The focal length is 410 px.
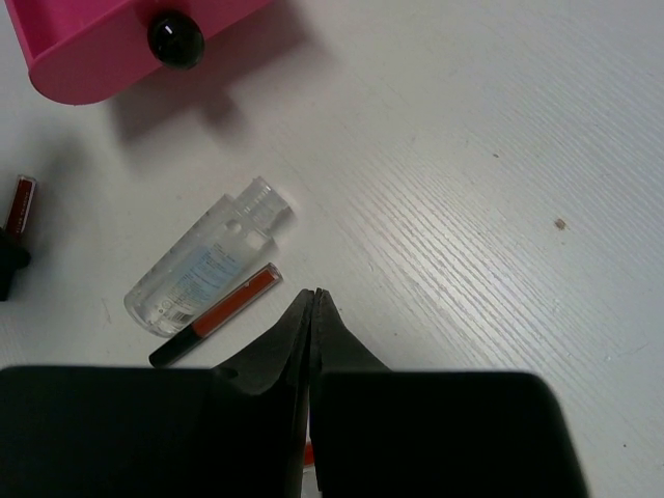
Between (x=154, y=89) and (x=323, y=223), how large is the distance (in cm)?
19.1

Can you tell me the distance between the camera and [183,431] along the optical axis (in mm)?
31

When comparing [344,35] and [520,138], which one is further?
[344,35]

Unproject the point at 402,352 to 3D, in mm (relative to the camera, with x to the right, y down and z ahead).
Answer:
(41, 57, 239)

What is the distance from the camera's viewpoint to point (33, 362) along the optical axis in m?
0.305

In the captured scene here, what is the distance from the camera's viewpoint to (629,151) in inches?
9.07

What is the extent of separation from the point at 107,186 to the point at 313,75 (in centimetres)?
18.4

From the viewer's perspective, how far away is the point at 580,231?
0.228m

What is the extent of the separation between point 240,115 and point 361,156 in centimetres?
10.1

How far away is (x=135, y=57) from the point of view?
0.809ft

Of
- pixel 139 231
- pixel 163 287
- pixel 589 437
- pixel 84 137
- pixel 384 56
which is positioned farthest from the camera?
pixel 84 137

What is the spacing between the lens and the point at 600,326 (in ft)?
0.710

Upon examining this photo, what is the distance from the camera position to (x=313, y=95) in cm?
29.0

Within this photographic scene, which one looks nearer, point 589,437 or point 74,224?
point 589,437

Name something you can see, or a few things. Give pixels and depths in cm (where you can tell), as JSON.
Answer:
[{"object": "red-and-black stick", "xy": [216, 314], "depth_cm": 26.4}, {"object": "clear bottle", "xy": [202, 272]}]

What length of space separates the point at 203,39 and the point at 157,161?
0.378 feet

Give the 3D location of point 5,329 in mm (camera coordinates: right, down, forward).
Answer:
(-259, 59, 318)

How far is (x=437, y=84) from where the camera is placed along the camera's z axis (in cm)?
26.8
